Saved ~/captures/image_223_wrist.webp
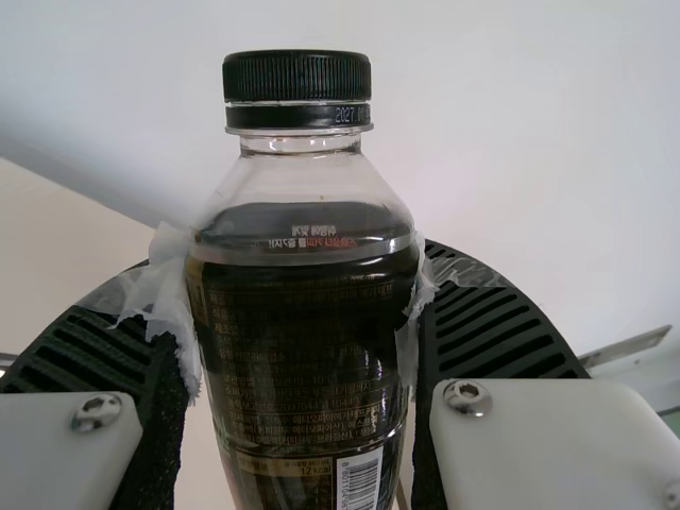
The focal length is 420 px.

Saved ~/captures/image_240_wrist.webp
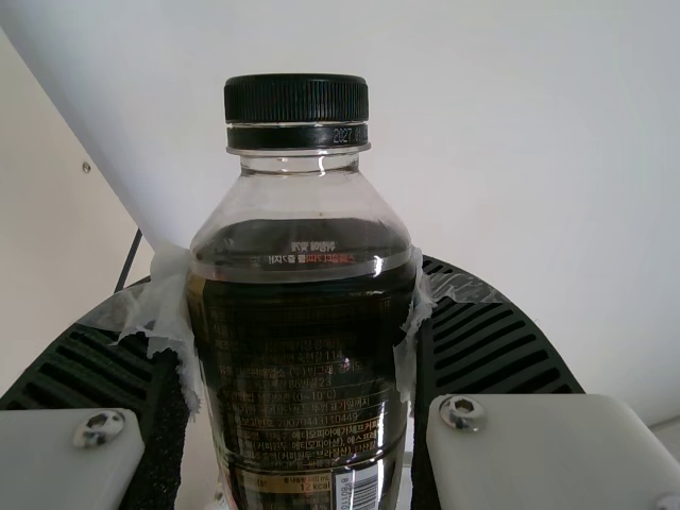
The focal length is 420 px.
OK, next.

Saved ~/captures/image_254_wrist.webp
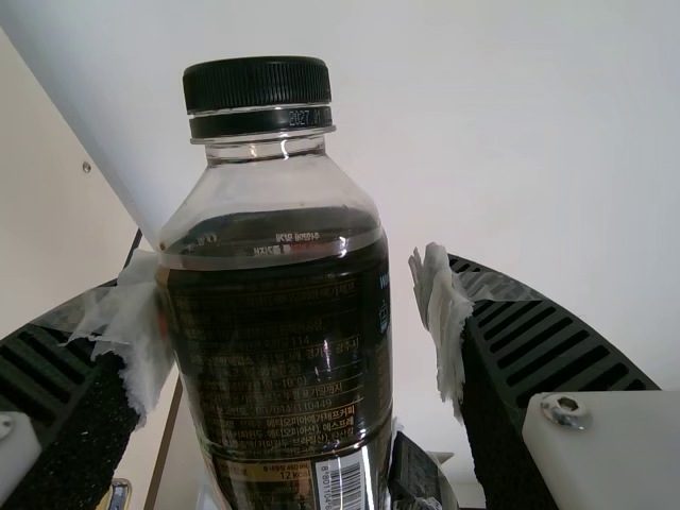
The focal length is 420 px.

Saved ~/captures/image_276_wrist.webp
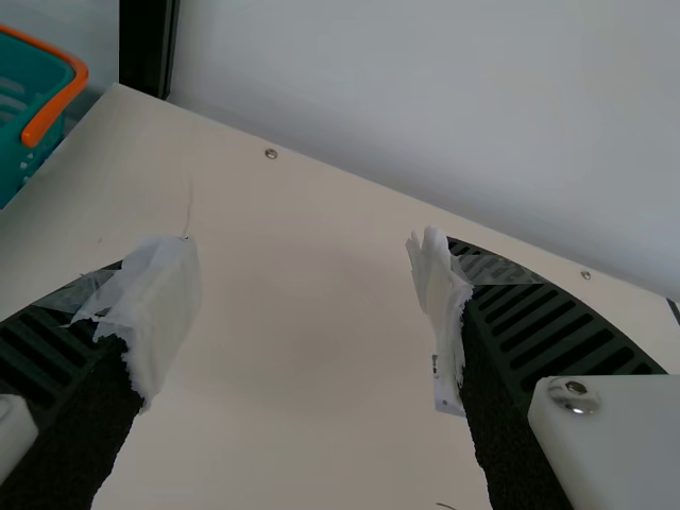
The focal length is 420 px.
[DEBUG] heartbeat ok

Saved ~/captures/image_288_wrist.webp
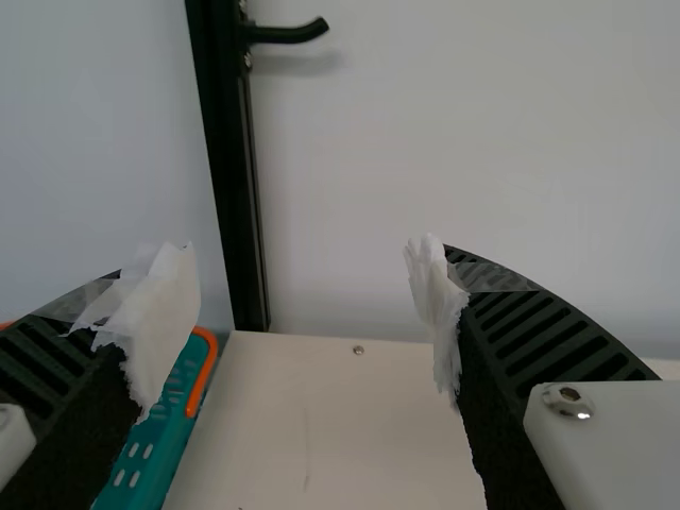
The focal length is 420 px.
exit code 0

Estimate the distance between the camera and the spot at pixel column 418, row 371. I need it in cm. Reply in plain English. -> Maybe 51.3 centimeters.
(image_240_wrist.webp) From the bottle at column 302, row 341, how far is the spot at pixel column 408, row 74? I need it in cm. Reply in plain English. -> Close to 48.3 centimeters.
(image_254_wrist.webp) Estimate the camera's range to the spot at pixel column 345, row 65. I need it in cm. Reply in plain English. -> Maybe 50.7 centimeters.
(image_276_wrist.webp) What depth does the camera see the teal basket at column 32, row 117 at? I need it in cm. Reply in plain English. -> It's about 27.3 centimeters away.
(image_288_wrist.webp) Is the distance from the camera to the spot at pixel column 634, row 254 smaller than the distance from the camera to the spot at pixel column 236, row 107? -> No.
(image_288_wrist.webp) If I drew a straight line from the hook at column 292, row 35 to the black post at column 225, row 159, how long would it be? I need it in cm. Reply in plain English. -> It's about 14.0 centimeters.
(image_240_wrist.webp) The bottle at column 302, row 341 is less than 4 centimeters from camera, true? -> No.
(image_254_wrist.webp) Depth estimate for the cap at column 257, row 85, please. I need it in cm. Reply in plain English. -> 9.1 centimeters, roughly.
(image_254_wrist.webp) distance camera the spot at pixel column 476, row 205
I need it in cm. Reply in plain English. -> Roughly 63.1 centimeters.
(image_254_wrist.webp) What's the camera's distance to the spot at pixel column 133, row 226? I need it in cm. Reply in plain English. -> Approximately 69.8 centimeters.
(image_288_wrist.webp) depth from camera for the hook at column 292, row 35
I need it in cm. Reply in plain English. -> I'd say 37.8 centimeters.
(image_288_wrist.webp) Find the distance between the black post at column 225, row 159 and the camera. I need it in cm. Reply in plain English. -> Maybe 43.4 centimeters.
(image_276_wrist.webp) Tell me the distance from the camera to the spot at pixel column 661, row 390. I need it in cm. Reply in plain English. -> Depth: 6.7 centimeters.
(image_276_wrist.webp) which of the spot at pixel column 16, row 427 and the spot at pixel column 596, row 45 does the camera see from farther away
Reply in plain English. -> The spot at pixel column 596, row 45.
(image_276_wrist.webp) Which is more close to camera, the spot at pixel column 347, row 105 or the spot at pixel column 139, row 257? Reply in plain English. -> The spot at pixel column 139, row 257 is closest.
